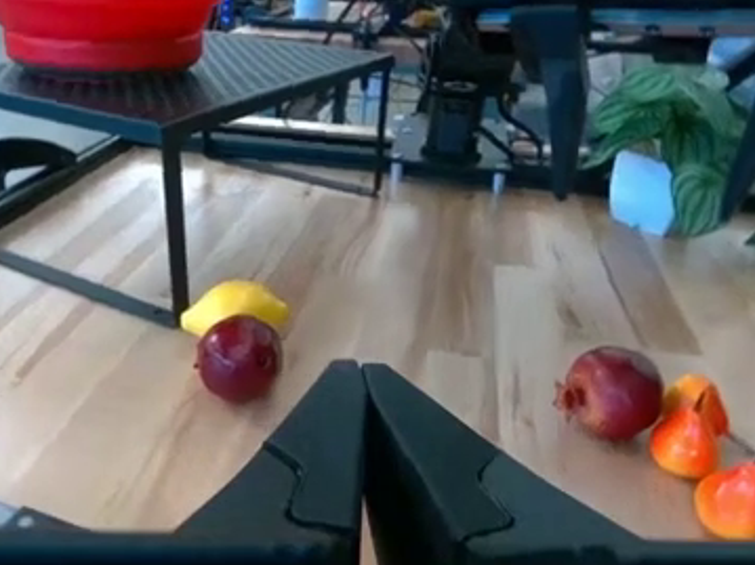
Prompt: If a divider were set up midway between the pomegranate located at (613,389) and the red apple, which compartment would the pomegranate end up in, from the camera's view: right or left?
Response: right

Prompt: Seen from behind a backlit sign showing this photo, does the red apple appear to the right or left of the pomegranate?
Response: right

